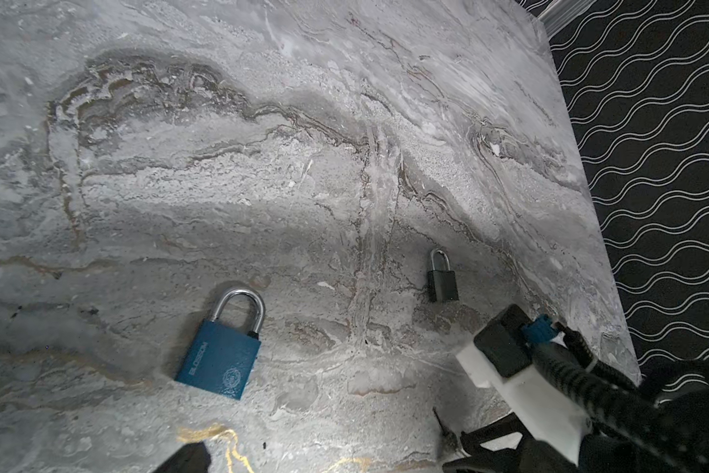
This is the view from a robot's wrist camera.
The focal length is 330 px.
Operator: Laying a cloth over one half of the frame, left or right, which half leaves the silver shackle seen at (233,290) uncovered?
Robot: right
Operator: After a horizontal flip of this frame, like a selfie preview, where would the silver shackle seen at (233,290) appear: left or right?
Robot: right
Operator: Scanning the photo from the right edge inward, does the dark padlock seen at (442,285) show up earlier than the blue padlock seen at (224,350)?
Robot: yes
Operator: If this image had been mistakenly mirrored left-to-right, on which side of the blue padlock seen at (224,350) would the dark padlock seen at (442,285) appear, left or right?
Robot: left
